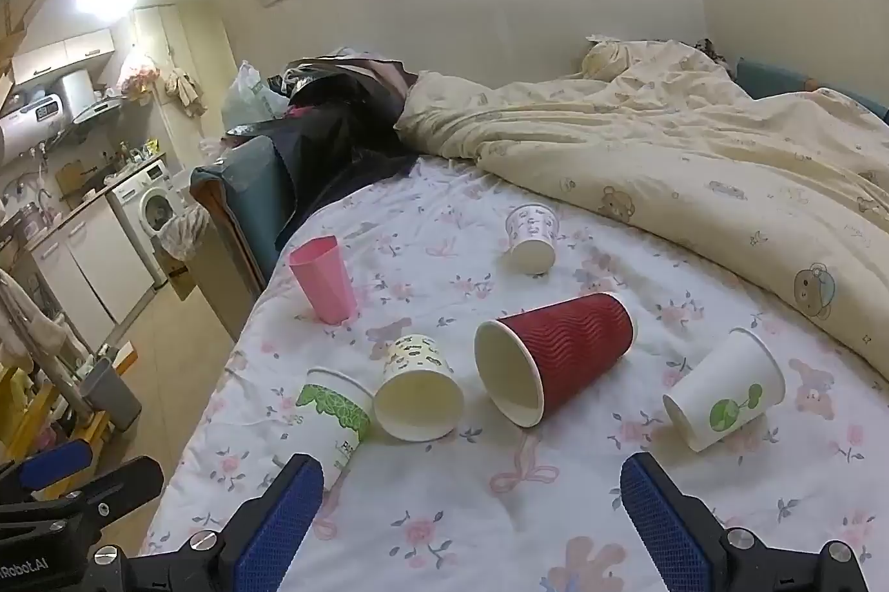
**Question:** Counting the red cup near (539, 357) and the small white cup near (739, 381), how many lie further left in the image than the small white cup near (739, 381): one or none?
a. none b. one
**Answer:** b

**Question:** If the wrist camera rolled 180 degrees about its lens axis, on which side of the red cup near (539, 357) would the small white cup near (739, 381) appear, left or right?
a. right b. left
**Answer:** b

